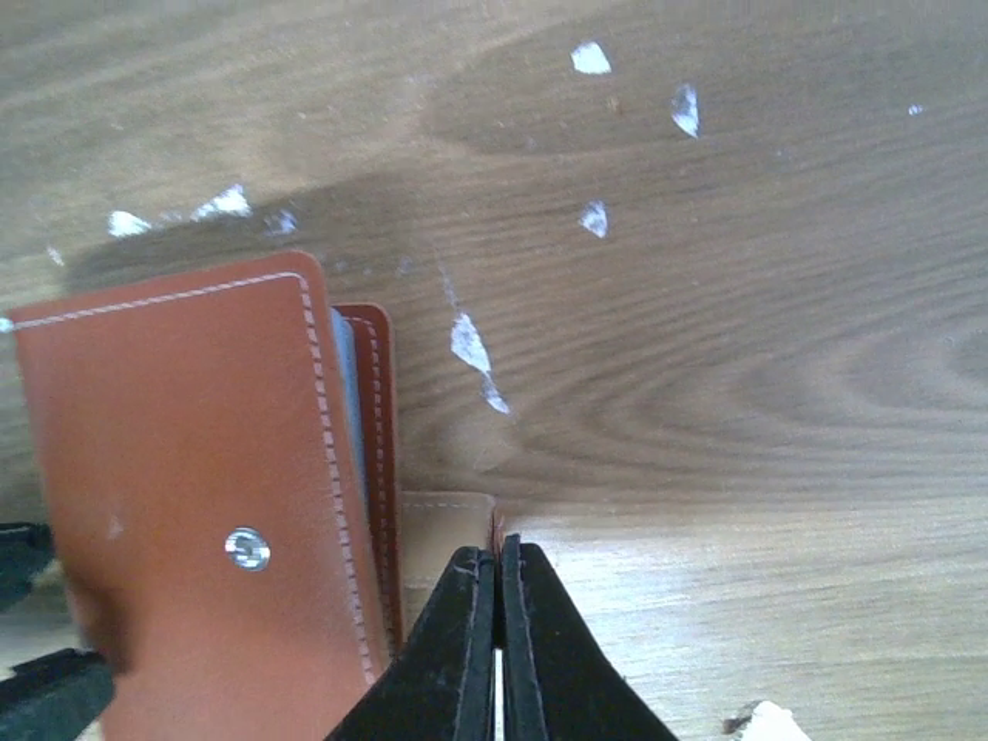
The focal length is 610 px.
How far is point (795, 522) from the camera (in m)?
0.126
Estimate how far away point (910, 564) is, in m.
0.125
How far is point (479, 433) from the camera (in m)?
0.130
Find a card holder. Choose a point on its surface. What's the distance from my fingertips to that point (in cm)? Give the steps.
Where the fingertips would meet: at (499, 580), depth ≈ 9.6 cm
Card holder: at (221, 497), depth ≈ 11.1 cm
Ahead = object depth − fingertip depth = 11.1 − 9.6 = 1.5 cm
Right of the fingertips ≈ -5.1 cm
Down from the fingertips ≈ -1.0 cm
Distance = √(ahead² + right² + down²) = √(1.5² + (-5.1)² + (-1.0)²) = 5.4 cm
